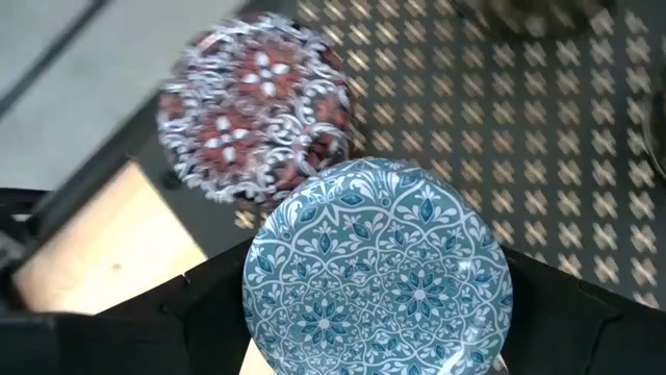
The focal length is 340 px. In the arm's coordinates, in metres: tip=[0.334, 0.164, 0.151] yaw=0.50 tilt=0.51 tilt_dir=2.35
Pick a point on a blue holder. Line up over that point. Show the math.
Blue holder: pixel (377, 268)
Spot straight below the gripper: (367, 250)
Error right in the picture ≈ 0.004 m
Error up in the picture ≈ -0.002 m
Picture right, in the arm's axes = (cos(yaw), sin(yaw)) = (cos(0.50), sin(0.50)) = (0.878, 0.479)
Picture up, in the arm's axes = (-sin(yaw), cos(yaw)) = (-0.479, 0.878)
Move = error right × picture right + error up × picture up = 0.004 × (0.878, 0.479) + (-0.002) × (-0.479, 0.878) = (0.004, 0.000) m
New position = tip + move = (0.334, 0.164) + (0.004, 0.000) = (0.338, 0.164) m
Length of the move = √(0.004² + 0.000²) = 0.004 m
Lined up already (within 0.02 m)? 0.004 < 0.02, so yes
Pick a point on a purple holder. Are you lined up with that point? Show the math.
Purple holder: pixel (258, 107)
Spot straight below the gripper: (367, 250)
Error right in the picture ≈ -0.029 m
Error up in the picture ≈ 0.042 m
Picture right, in the arm's axes = (cos(yaw), sin(yaw)) = (cos(0.50), sin(0.50)) = (0.878, 0.479)
Picture up, in the arm's axes = (-sin(yaw), cos(yaw)) = (-0.479, 0.878)
Move = error right × picture right + error up × picture up = -0.029 × (0.878, 0.479) + 0.042 × (-0.479, 0.878) = (-0.046, 0.023) m
New position = tip + move = (0.334, 0.164) + (-0.046, 0.023) = (0.288, 0.187) m
Length of the move = √((-0.046)² + 0.023²) = 0.051 m
Lined up (within 0.02 m)? 0.051 ≥ 0.02, so no
